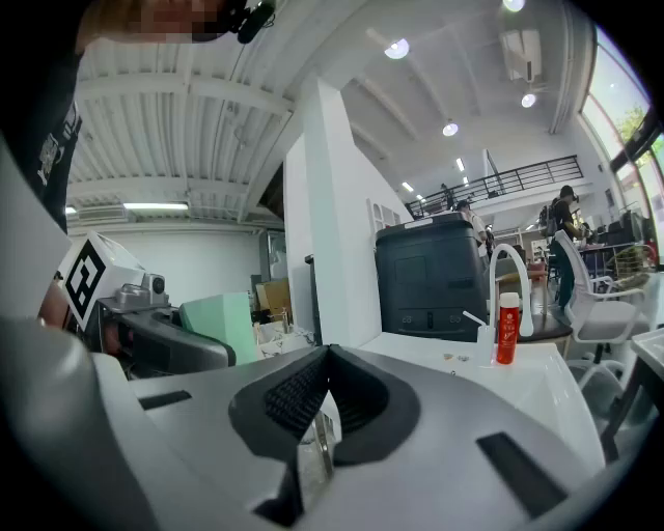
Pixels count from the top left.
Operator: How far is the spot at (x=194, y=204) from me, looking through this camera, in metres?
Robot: 2.4
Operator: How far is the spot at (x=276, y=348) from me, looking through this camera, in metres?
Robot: 0.7
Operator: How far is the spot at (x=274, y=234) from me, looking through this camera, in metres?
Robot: 2.3
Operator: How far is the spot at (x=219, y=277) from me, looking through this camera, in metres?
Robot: 3.2
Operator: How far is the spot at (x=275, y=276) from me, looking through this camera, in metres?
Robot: 2.3
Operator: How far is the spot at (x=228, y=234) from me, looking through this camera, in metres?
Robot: 3.4
